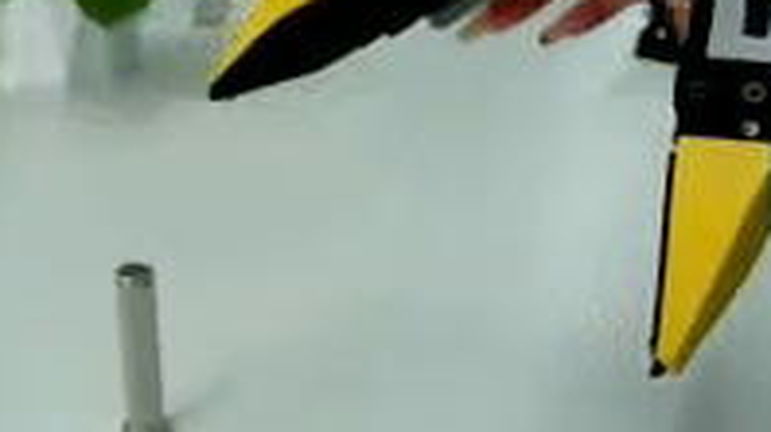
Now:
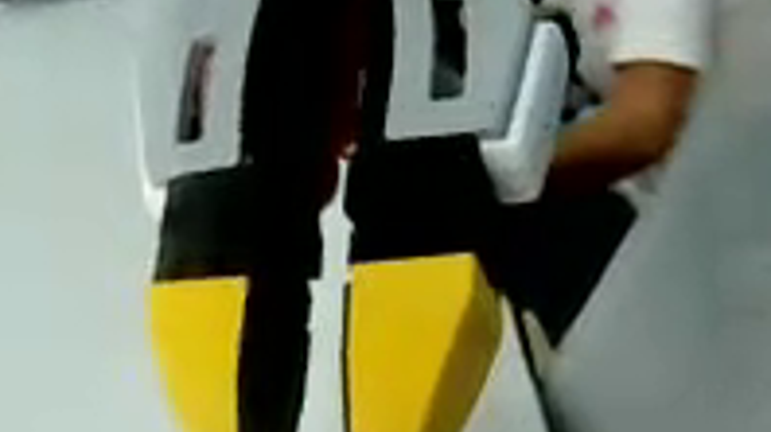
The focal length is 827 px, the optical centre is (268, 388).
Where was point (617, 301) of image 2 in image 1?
out of view
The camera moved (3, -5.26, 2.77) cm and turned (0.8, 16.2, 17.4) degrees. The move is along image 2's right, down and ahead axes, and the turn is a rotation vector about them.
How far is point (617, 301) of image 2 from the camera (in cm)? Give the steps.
Same point in image 1: out of view, so can't triangulate
Estimated depth: about 29.5 cm
